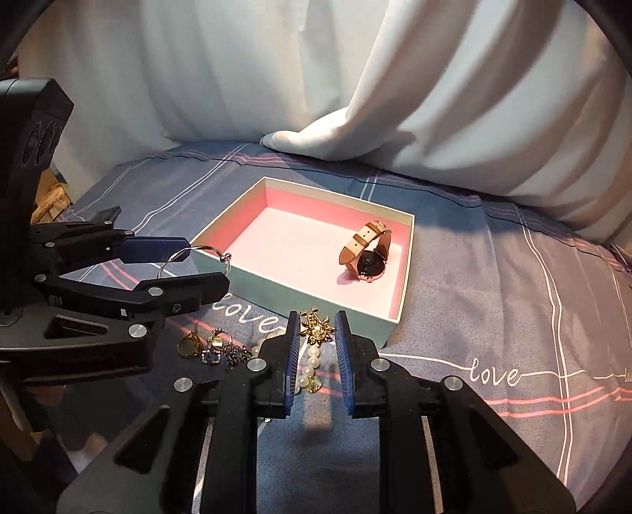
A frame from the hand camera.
- further back: point (431, 363) or point (230, 239): Point (230, 239).
- viewer distance to point (294, 299): 7.7in.
- point (257, 407) vs point (119, 215) nearer camera: Point (257, 407).
- distance from camera to point (376, 117): 11.0in.
- point (232, 82) distance from lens: 14.6in.
